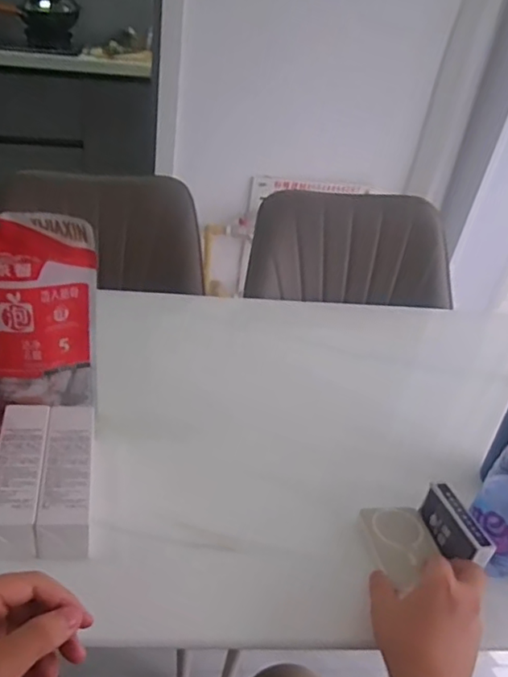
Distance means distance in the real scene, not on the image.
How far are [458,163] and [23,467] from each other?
1.97 metres

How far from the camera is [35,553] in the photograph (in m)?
0.51

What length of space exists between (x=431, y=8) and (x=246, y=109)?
603 millimetres

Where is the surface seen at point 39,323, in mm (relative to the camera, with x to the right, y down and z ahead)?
(-230, -12, 593)

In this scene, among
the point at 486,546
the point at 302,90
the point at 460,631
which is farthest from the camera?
the point at 302,90

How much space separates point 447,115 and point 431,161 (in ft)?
0.45

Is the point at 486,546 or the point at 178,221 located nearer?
the point at 486,546

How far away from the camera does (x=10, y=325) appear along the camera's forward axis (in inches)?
23.06

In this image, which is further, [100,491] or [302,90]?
[302,90]

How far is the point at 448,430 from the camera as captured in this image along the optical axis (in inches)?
89.92

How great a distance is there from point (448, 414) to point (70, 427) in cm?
193.6

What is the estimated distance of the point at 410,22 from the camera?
78.93 inches

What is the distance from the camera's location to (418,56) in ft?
6.72

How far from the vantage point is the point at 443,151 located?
7.061 ft

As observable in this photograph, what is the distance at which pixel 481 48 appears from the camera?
204.2 centimetres

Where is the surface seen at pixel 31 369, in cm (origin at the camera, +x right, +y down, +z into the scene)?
(-25.4, 3.9, 62.0)

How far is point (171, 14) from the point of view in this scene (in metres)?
1.79

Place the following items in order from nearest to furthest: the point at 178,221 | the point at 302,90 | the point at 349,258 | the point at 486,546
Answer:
1. the point at 486,546
2. the point at 178,221
3. the point at 349,258
4. the point at 302,90

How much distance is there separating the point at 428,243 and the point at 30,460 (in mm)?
924

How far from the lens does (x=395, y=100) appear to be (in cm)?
209.3

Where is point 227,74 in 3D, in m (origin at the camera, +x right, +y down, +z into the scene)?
(-0.103, -0.784, 1.928)

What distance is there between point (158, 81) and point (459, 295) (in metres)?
1.25

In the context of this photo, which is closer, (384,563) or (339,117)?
(384,563)
